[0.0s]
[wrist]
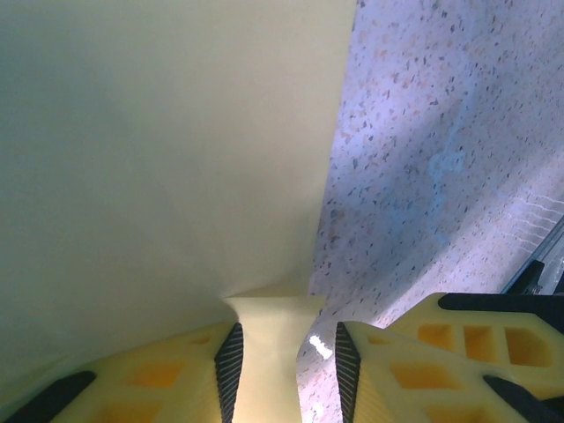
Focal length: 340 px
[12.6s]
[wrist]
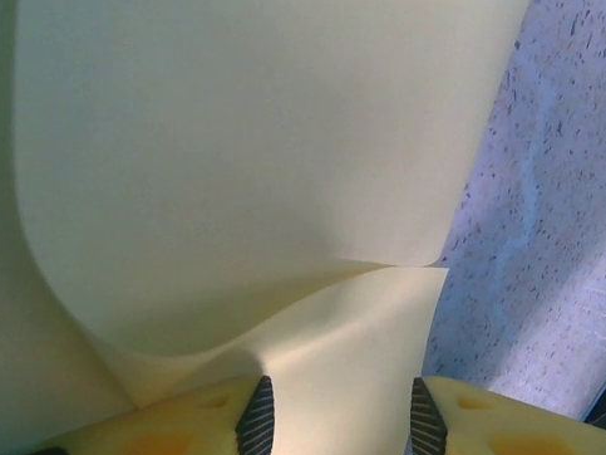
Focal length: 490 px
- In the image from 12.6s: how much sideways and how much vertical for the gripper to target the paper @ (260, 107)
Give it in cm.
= 1.3 to the left, 5.4 up
